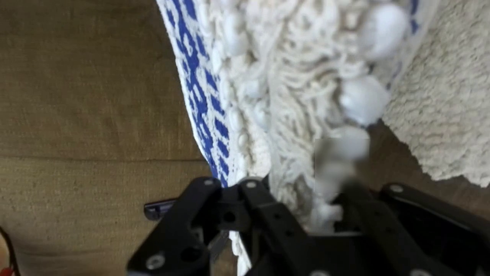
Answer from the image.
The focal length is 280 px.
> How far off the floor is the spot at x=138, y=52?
~0.000 m
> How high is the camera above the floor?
~0.522 m
